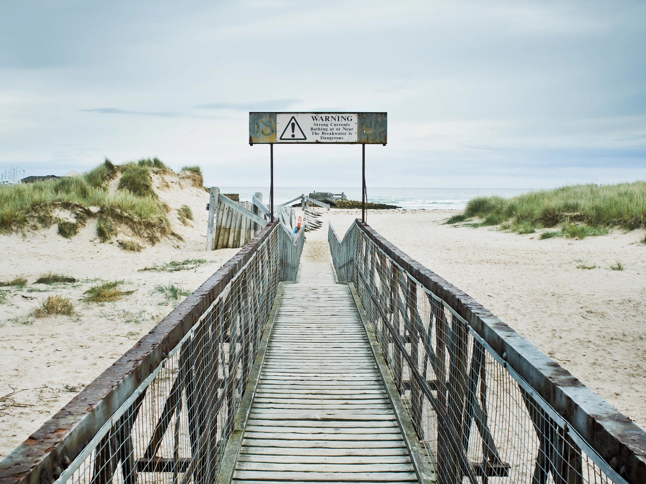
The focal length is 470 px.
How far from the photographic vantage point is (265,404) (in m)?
3.81

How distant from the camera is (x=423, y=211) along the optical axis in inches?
1623

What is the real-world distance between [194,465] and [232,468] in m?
0.52

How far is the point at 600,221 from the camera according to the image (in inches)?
675

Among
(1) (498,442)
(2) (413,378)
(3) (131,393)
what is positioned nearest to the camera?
(3) (131,393)

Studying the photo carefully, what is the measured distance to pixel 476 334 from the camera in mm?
2315

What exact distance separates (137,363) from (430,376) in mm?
3675

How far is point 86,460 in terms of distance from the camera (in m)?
3.87

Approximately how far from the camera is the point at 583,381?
540cm

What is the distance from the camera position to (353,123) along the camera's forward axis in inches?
325

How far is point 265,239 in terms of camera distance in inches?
217

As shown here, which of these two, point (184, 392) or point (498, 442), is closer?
point (184, 392)

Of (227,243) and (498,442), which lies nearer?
(498,442)

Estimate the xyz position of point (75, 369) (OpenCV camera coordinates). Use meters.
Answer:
(-3.04, 1.56, 5.65)

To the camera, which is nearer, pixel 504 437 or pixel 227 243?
pixel 504 437

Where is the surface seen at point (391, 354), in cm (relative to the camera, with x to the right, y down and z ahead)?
(68, 112, 468)

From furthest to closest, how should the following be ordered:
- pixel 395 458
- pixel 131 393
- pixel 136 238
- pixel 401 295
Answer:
1. pixel 136 238
2. pixel 401 295
3. pixel 395 458
4. pixel 131 393

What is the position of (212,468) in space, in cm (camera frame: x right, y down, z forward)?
(-66, 136, 278)

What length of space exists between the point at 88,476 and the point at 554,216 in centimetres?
1962

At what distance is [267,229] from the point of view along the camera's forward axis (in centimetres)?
644

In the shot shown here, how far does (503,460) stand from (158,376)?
302 centimetres

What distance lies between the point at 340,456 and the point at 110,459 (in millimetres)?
1927

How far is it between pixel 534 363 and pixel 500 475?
3.40ft
